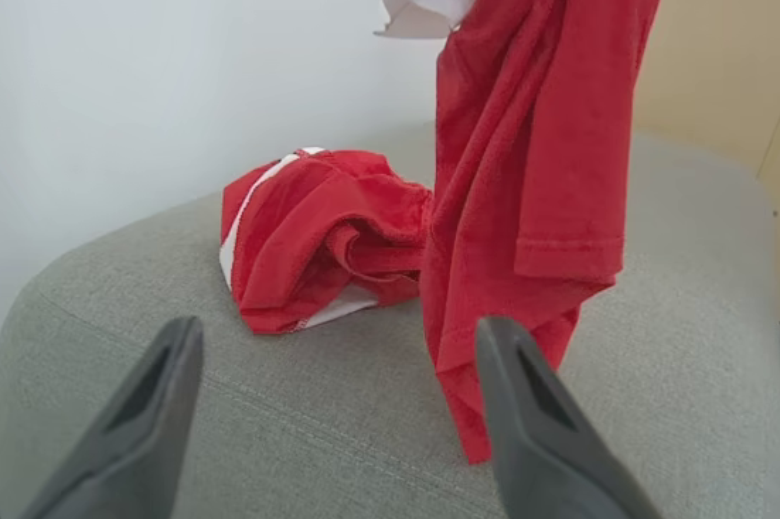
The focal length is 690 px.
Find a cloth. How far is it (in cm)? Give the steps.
Position in the image: (323, 217)
Opposite edges: (302, 149), (349, 313)
Span in pixels = √((349 - 302)² + (313 - 149)²) = 171 px
True span ≈ 11.2 cm
Distance from the camera = focal length × true span / span in pixels = 690 × 11.2 / 171 = 45.2 cm
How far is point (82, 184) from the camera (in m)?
0.674
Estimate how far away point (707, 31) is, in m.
1.450
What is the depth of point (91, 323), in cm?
46.3
